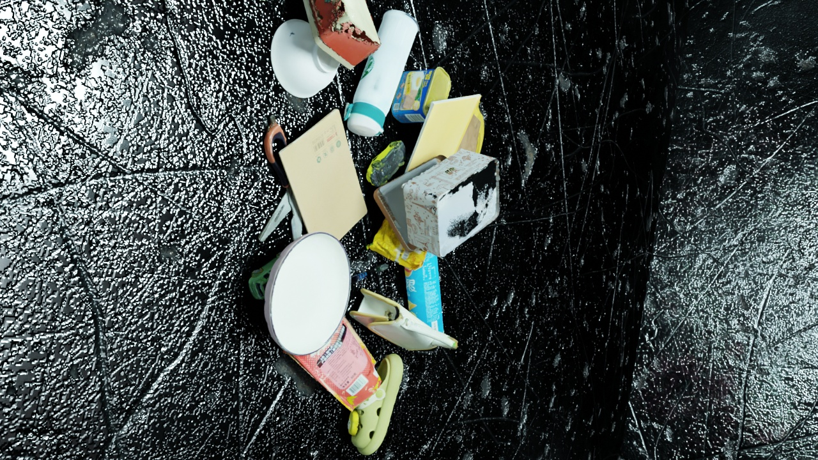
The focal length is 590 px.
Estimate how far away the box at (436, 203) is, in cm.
106.3
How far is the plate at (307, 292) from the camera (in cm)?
90.4
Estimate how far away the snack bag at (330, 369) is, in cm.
100.6
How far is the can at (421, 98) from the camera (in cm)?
110.3
